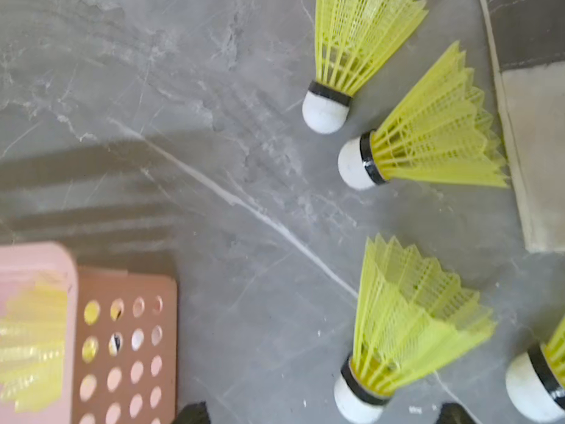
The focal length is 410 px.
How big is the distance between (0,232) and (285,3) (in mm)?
266

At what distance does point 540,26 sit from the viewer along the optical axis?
20.1cm

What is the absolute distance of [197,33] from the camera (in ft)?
0.959

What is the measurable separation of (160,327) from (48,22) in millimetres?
267

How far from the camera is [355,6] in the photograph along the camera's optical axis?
202 mm

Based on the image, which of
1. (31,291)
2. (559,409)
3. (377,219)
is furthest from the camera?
(31,291)

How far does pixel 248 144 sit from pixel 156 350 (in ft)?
0.404

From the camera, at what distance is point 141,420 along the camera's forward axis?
0.219 m

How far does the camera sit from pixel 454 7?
228 millimetres

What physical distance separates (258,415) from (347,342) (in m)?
0.063

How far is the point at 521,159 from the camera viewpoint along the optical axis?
0.643 ft

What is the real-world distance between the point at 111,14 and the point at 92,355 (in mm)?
248

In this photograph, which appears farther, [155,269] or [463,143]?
[155,269]

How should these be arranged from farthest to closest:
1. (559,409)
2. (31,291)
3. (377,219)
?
(31,291) → (377,219) → (559,409)

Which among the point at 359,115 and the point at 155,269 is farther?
the point at 155,269

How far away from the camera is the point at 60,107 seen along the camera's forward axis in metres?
0.330

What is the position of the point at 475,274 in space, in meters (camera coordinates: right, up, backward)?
(0.099, -0.030, -0.204)

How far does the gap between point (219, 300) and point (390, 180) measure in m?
0.121

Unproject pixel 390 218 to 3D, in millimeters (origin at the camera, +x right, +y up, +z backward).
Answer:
(61, -3, -224)

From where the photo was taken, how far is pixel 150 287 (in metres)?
0.235

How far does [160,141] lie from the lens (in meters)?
0.288

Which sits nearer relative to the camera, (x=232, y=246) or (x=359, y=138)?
(x=359, y=138)

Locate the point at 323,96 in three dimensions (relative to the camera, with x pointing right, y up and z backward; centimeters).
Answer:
(2.3, 5.9, -22.0)
